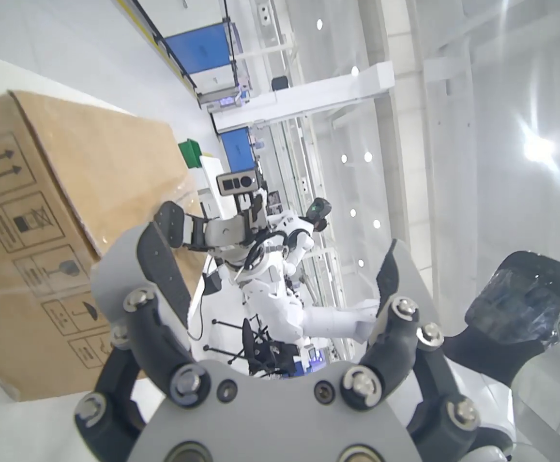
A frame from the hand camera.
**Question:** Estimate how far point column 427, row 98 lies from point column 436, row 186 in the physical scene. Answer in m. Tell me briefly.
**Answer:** I'd say 1.72 metres.

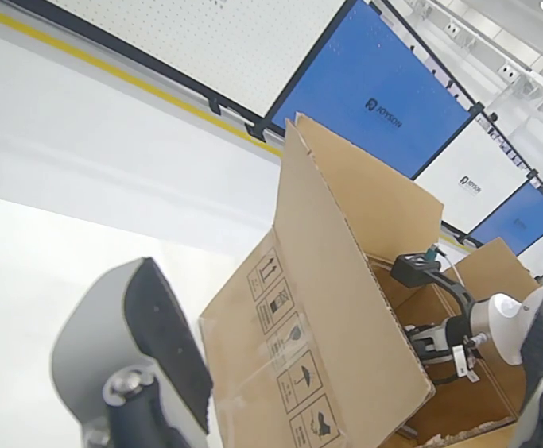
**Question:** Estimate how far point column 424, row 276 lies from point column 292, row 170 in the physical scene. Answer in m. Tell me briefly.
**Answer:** I'd say 0.22 metres.

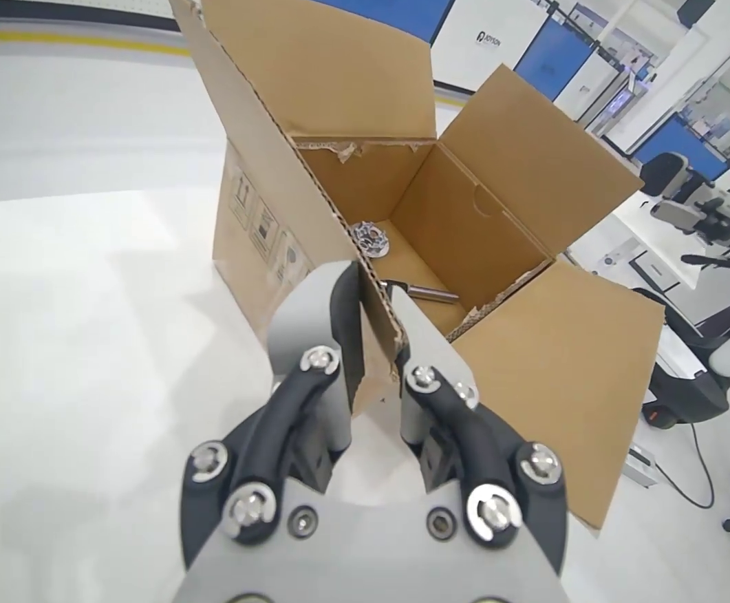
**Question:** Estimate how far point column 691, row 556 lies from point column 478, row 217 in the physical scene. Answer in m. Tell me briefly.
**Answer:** I'd say 1.87 metres.

